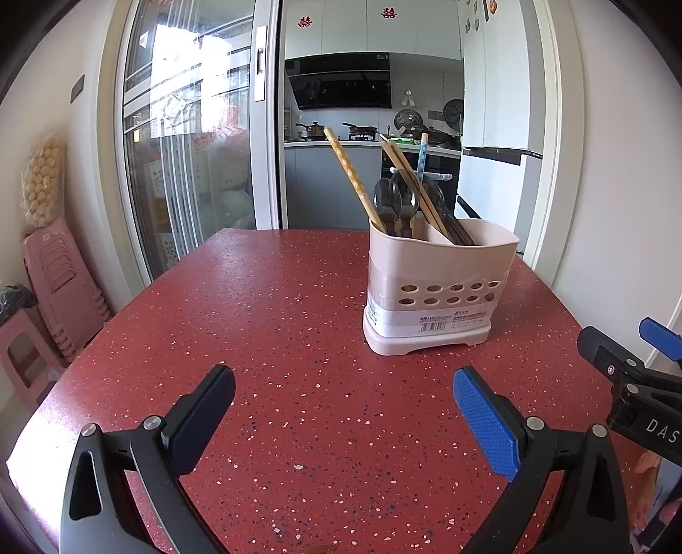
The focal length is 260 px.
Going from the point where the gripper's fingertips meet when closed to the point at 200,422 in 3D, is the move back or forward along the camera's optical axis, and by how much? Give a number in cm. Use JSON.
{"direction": "back", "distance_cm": 6.0}

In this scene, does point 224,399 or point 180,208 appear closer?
point 224,399

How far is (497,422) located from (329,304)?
295 mm

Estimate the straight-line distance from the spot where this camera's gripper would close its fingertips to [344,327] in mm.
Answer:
182

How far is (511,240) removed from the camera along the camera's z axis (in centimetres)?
23.5

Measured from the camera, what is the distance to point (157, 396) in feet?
0.669

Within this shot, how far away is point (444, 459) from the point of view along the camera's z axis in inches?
6.55

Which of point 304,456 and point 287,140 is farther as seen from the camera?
point 287,140

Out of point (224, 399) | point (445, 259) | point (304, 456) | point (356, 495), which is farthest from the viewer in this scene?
point (445, 259)

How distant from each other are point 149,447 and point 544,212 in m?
0.634

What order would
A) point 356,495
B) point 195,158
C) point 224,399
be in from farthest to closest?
point 195,158
point 356,495
point 224,399

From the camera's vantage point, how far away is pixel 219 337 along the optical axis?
28.9cm

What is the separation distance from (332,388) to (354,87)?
8.071ft

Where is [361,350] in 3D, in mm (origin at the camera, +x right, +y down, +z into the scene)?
(18, 63, 278)

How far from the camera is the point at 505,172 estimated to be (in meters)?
0.614

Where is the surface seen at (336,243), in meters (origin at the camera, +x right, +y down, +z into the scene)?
(-0.016, -0.098, 0.539)

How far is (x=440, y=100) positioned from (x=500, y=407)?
252.1 cm

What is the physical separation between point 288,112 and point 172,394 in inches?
102.96

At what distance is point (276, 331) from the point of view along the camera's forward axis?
0.993 ft

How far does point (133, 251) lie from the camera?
812 millimetres

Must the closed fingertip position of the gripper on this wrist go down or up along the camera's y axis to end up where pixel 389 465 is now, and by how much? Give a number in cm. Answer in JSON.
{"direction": "down", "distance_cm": 9.8}

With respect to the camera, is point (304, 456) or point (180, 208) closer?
point (304, 456)

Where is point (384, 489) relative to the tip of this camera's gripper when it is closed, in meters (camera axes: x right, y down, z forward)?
(0.029, 0.108, 0.019)

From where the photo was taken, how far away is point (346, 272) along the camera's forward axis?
1.420 ft

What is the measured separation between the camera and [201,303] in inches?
13.74

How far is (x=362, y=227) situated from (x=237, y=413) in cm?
194.8

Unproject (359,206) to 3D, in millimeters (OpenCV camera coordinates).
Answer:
(115, -655, 1953)
